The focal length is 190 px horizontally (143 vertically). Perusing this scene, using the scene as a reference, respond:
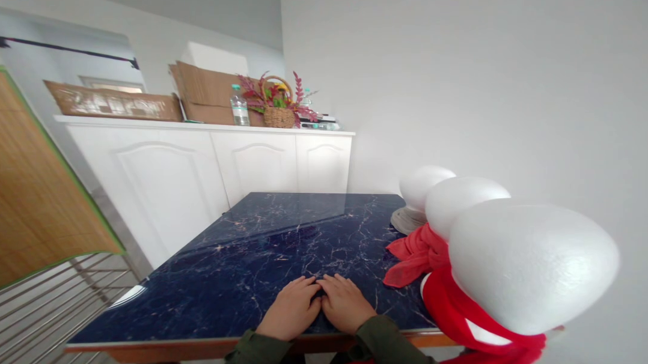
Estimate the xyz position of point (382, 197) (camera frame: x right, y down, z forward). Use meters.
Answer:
(0.319, 0.113, 1.003)

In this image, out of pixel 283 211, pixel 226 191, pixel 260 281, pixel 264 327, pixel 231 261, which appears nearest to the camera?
pixel 264 327

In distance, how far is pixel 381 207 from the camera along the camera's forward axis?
854mm

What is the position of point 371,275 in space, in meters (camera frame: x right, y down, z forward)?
(0.110, 0.288, 0.400)

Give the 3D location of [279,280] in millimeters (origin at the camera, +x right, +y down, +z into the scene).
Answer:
(-98, 287, 387)

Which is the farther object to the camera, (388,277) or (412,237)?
(412,237)

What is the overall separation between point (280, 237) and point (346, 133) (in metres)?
0.975

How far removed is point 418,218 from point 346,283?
0.367 meters

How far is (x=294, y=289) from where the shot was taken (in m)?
0.322

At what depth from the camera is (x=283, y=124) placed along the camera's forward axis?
0.991 m

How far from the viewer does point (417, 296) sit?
1.126 ft

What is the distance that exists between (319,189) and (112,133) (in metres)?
0.955

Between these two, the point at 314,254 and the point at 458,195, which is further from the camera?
the point at 314,254

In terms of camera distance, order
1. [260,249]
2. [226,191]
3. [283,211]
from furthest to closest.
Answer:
[226,191] → [283,211] → [260,249]

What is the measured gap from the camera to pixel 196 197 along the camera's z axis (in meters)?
0.943

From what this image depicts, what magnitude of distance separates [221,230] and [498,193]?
75.1 cm

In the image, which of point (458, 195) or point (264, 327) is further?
point (458, 195)

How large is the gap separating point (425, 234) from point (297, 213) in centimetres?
48.3

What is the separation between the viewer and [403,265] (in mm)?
413

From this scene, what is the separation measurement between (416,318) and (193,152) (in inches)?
41.51

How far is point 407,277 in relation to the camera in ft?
1.267

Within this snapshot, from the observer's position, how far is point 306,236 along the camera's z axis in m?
0.583

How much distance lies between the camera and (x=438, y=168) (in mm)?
568
